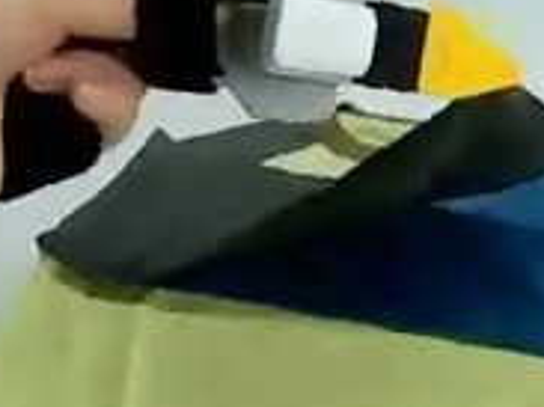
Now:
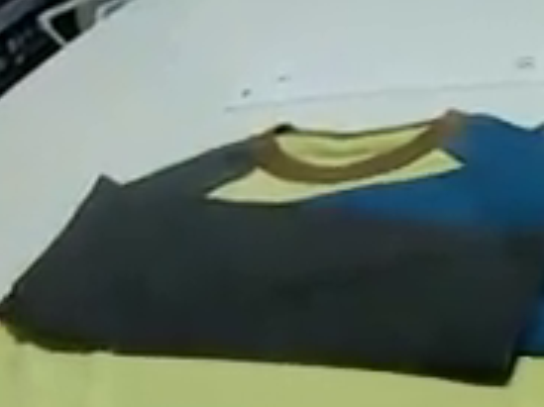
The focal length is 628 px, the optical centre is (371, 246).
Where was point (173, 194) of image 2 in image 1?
[228, 157]
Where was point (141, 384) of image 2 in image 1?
[181, 339]
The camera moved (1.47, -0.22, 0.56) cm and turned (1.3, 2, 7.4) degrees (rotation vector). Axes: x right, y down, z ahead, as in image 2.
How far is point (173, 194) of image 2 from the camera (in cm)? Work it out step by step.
In image 1: (228, 157)
Lens distortion: too large to triangulate
Depth ≈ 39.8 cm
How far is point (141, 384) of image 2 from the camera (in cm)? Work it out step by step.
In image 1: (181, 339)
Lens distortion: too large to triangulate
Depth ≈ 27.1 cm
